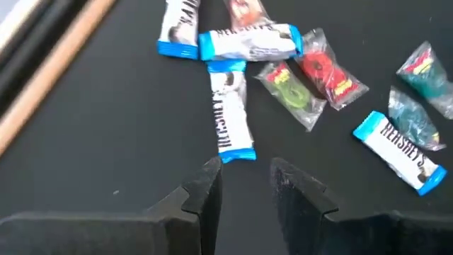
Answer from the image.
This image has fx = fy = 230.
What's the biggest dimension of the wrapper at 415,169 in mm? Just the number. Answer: 96
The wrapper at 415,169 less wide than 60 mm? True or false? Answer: True
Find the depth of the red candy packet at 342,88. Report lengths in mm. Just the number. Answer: 220
